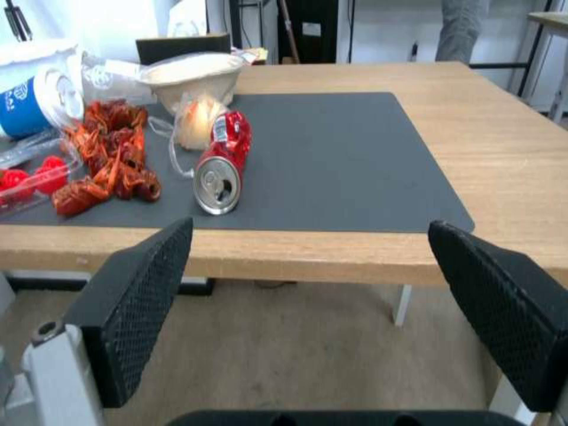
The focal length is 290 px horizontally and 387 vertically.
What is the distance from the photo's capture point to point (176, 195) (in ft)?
1.195

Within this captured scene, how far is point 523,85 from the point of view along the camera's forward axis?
99.54 inches

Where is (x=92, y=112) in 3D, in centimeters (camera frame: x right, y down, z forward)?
(-34.4, -13.7, 50.1)

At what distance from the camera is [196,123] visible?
42.6 cm

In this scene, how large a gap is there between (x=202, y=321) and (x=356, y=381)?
62.1 centimetres

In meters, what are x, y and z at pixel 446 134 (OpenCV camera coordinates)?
(0.252, -0.097, 0.452)

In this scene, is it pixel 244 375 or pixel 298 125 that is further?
pixel 244 375

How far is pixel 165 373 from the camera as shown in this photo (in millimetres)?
1021

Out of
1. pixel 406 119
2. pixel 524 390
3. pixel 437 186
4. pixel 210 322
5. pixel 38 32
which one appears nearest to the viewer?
pixel 524 390

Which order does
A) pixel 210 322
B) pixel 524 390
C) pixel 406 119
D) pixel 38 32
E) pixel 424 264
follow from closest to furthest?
pixel 524 390 → pixel 424 264 → pixel 406 119 → pixel 38 32 → pixel 210 322

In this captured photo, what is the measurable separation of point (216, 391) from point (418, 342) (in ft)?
2.465

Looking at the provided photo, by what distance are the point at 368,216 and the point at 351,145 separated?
15.1 centimetres

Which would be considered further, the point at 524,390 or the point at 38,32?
the point at 38,32

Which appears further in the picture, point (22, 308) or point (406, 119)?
point (22, 308)

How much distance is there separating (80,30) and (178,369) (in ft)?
2.861

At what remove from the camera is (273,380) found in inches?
39.28

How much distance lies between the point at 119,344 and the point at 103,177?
14.19 inches

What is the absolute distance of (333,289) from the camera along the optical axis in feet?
4.152

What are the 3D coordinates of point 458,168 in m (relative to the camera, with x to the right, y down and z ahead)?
(0.224, -0.046, 0.373)

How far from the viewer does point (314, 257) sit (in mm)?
274

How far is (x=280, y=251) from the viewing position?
28.2 cm

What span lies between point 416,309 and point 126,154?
3.790 ft

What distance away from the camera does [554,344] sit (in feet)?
0.224
